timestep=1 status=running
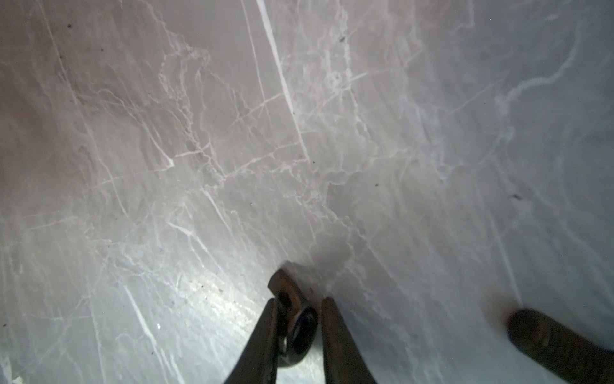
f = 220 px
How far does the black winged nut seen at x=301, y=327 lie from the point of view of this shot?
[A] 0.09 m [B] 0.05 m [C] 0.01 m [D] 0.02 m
[A] 0.09 m
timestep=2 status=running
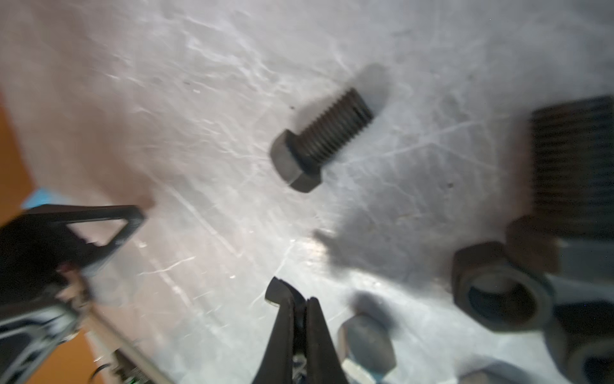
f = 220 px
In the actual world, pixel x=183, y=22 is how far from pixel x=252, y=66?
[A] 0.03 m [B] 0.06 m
[B] 0.06 m
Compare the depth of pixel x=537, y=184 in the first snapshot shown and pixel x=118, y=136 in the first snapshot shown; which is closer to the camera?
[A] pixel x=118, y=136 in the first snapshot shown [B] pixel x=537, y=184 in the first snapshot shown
[B] pixel x=537, y=184 in the first snapshot shown
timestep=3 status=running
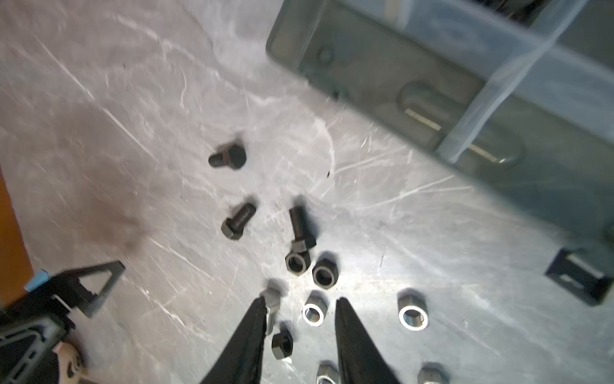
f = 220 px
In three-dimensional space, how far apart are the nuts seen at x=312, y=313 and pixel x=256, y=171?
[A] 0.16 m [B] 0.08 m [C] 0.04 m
[A] 0.16 m
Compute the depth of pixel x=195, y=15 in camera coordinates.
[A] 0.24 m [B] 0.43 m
[A] 0.24 m
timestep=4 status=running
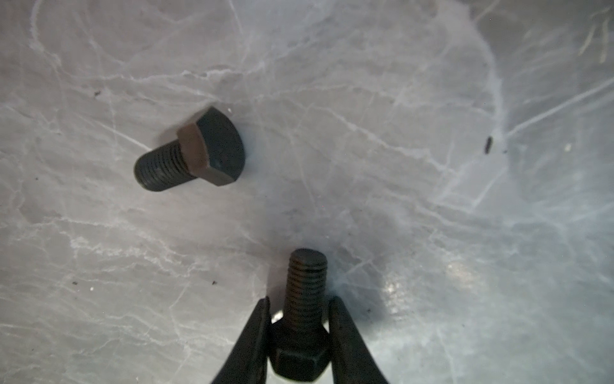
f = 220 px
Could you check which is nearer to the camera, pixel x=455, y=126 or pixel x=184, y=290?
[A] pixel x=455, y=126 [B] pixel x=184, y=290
[A] pixel x=455, y=126
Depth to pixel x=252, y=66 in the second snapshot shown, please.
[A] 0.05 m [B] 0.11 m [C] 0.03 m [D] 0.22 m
[B] 0.11 m
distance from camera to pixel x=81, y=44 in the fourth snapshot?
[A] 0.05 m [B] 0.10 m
[B] 0.10 m
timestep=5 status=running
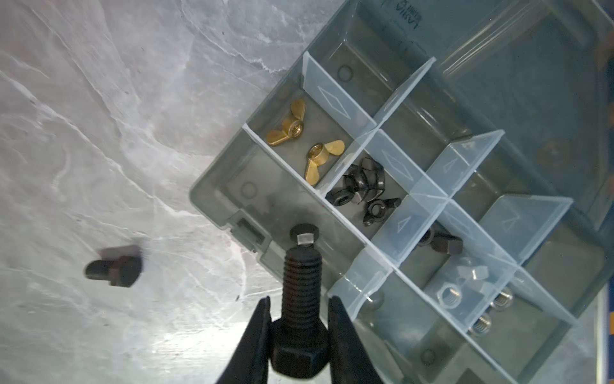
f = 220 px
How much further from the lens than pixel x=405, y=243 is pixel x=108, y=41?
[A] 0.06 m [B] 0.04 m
[B] 0.04 m
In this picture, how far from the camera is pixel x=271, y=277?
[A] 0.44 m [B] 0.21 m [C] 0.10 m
[B] 0.21 m
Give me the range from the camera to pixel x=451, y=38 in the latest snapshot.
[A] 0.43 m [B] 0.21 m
[B] 0.21 m
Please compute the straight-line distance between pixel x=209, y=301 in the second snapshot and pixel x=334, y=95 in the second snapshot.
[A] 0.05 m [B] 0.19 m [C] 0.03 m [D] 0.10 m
[B] 0.19 m
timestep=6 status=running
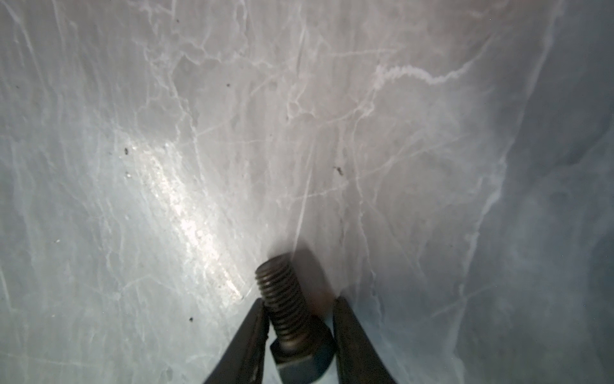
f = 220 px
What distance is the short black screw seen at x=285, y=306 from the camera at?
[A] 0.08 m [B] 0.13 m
[A] 0.08 m
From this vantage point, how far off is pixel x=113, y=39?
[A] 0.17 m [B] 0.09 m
[B] 0.09 m
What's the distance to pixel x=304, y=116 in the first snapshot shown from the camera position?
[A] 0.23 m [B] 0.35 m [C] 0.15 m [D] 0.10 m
[D] 0.10 m
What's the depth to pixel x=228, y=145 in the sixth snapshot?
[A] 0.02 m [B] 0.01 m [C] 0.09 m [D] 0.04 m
[C] 0.09 m
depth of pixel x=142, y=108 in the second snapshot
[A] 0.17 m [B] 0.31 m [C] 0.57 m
[A] 0.17 m
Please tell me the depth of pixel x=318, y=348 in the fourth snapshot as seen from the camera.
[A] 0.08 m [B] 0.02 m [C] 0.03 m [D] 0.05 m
[A] 0.08 m
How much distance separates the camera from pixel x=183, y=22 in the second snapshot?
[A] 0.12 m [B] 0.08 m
[A] 0.12 m
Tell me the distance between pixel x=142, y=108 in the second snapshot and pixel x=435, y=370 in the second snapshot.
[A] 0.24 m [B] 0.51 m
[A] 0.24 m
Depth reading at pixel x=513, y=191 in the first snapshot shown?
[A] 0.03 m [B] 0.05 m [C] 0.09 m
[C] 0.09 m
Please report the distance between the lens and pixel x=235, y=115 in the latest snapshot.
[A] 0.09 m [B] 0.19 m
[A] 0.09 m
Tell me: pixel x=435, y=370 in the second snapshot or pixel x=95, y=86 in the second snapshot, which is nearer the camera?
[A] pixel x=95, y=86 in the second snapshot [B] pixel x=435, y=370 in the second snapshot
[B] pixel x=435, y=370 in the second snapshot
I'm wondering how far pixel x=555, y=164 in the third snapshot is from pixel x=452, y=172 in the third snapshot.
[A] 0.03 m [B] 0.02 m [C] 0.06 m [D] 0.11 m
[C] 0.06 m
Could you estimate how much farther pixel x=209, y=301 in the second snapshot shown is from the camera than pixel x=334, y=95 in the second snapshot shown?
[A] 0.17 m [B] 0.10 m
[B] 0.10 m
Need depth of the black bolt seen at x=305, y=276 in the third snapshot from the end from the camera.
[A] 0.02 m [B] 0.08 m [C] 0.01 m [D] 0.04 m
[B] 0.08 m
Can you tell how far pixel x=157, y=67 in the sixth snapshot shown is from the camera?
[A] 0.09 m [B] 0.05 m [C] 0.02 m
[A] 0.09 m
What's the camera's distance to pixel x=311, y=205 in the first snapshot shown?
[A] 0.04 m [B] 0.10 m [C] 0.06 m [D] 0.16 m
[B] 0.10 m
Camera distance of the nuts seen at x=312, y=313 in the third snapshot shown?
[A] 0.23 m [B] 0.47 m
[A] 0.23 m
